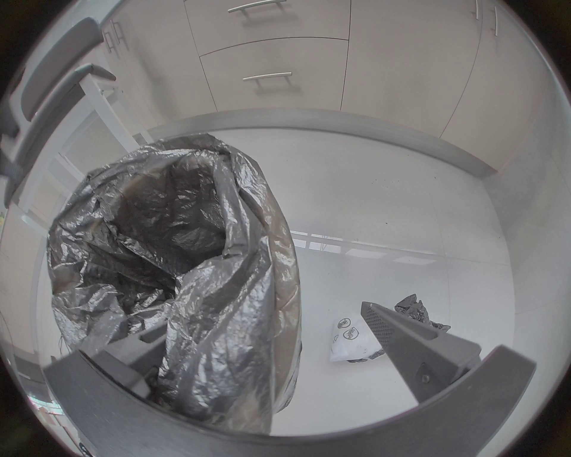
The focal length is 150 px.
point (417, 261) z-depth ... 0.29 m
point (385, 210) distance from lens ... 0.36 m
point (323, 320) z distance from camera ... 0.27 m
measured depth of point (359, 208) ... 0.37 m
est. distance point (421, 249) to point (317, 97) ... 0.53 m
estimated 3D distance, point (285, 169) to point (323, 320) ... 0.41 m
